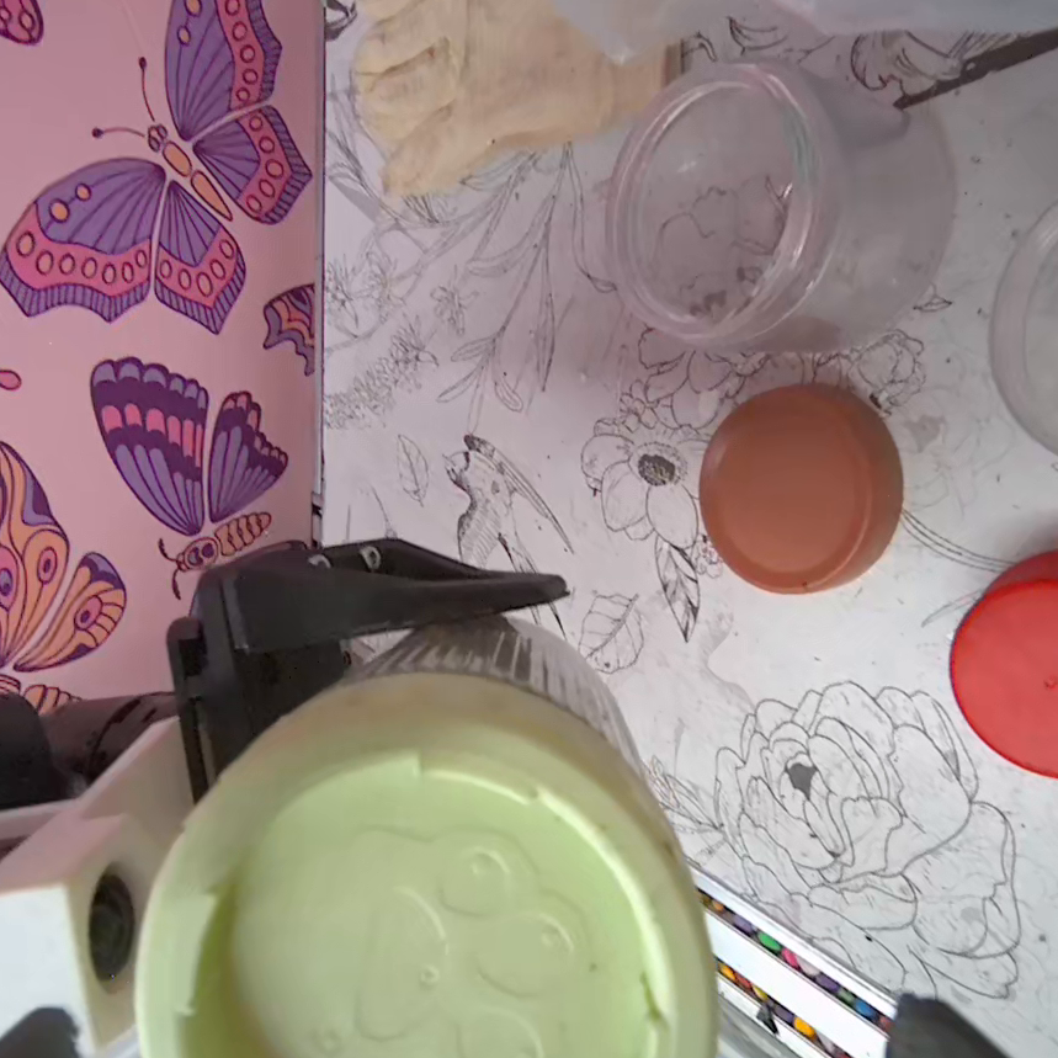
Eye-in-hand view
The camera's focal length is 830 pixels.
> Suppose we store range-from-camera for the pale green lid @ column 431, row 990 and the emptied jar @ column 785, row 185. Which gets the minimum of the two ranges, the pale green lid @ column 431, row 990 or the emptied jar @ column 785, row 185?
the pale green lid
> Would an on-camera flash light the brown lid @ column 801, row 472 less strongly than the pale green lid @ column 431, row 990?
yes
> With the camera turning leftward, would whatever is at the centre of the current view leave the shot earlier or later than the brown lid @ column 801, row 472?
later
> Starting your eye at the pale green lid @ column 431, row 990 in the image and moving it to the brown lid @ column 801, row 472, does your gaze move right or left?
right
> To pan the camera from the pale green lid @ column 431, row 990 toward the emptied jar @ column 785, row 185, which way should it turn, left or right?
right
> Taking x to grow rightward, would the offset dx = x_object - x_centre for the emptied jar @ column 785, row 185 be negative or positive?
positive
